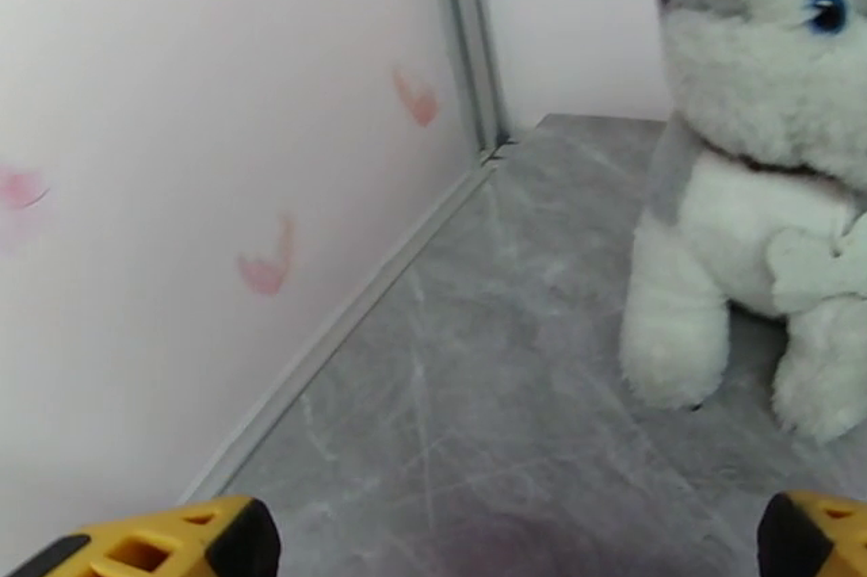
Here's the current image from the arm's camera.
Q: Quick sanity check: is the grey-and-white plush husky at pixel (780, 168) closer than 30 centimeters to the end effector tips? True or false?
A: True.
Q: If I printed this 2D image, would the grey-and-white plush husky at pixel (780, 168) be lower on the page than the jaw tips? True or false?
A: False.
